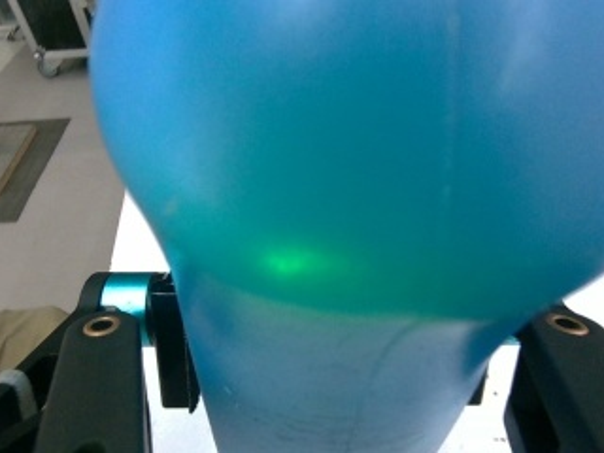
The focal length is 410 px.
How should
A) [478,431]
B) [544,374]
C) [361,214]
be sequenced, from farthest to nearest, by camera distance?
[478,431]
[544,374]
[361,214]

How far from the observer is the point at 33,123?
1.811m

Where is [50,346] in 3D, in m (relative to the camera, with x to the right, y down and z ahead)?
(-0.044, 0.021, 0.068)

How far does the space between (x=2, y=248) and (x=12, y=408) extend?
156.0 cm

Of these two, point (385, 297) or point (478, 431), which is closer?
point (385, 297)

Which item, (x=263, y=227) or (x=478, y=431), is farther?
(x=478, y=431)

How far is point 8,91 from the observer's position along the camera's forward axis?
2054 mm

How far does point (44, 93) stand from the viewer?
6.668ft

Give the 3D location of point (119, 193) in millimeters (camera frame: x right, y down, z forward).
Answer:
(-685, -124, 1484)

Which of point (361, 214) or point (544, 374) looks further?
point (544, 374)

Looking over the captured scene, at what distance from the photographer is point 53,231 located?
4.413 feet

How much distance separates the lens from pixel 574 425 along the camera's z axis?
5.4 centimetres

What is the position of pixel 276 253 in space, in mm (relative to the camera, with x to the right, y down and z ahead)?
(-3, 3, 42)

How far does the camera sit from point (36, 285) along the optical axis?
117.8cm

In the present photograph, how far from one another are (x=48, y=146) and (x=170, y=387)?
1.980m

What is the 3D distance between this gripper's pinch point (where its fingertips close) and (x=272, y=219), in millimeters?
72

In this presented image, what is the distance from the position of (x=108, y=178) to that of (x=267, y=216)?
1699mm

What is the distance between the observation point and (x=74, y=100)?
6.498ft

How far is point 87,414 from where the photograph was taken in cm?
4.7

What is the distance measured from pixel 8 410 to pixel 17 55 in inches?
121.09

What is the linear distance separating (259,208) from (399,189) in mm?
14

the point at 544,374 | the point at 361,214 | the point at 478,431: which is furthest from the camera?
the point at 478,431

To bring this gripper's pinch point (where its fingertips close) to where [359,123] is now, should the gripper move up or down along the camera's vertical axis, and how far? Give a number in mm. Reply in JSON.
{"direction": "up", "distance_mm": 16}

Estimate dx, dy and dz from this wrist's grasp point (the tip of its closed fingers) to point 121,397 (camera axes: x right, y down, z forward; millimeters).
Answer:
(-21, 16, -62)

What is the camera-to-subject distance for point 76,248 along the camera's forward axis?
1.291 meters

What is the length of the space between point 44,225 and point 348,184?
1608 millimetres

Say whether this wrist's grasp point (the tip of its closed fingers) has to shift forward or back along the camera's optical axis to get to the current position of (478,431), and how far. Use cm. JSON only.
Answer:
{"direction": "forward", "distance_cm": 12.3}
